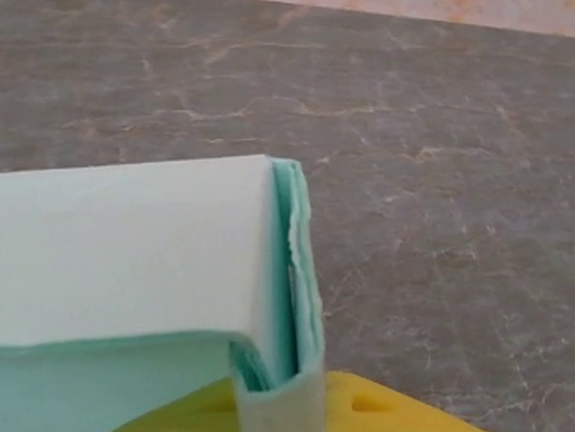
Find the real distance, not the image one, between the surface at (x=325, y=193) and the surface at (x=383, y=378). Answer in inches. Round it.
Straight line: 4 in.
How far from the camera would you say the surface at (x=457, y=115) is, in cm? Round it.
It's roughly 33 cm from the lens.
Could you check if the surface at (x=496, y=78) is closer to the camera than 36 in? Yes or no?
Yes
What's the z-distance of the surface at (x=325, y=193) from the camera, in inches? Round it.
Roughly 11 in from the viewpoint.
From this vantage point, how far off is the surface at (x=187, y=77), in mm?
341 mm.
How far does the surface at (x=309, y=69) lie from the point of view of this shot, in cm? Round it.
That's 36 cm.
